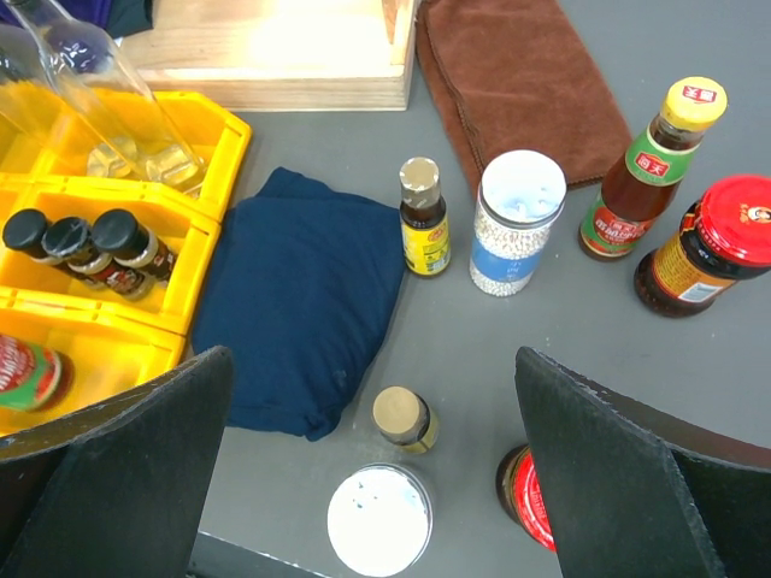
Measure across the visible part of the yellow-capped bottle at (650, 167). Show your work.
Real size ≈ 4.4 cm
Endpoints: (628, 150), (677, 187)
Size in pixels = √((677 − 628)² + (187 − 150)²) = 61 px
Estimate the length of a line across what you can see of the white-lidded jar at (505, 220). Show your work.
Real size ≈ 5.2 cm
Endpoints: (476, 212), (548, 233)
Size in pixels = √((548 − 476)² + (233 − 212)²) = 75 px
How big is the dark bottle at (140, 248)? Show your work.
Real size ≈ 7.9 cm
Endpoints: (98, 219), (171, 270)
Size in pixels = √((171 − 98)² + (270 − 219)²) = 89 px
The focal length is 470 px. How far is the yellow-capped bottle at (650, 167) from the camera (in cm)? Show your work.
Distance from the camera = focal length × real size / size in pixels = 470 × 4.4 / 61 = 33.9 cm
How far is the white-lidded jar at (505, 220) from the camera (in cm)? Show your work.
Distance from the camera = focal length × real size / size in pixels = 470 × 5.2 / 75 = 32.6 cm
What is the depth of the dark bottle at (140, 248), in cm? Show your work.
Distance from the camera = focal length × real size / size in pixels = 470 × 7.9 / 89 = 41.7 cm
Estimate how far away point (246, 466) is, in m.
0.424
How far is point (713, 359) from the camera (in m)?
0.404
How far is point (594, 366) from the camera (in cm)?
41.5
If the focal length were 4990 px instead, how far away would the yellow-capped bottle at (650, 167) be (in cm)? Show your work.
Distance from the camera = focal length × real size / size in pixels = 4990 × 4.4 / 61 = 359.9 cm
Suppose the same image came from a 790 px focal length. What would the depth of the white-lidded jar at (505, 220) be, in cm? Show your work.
Distance from the camera = focal length × real size / size in pixels = 790 × 5.2 / 75 = 54.8 cm
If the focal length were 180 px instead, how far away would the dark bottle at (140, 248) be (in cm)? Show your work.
Distance from the camera = focal length × real size / size in pixels = 180 × 7.9 / 89 = 16.0 cm
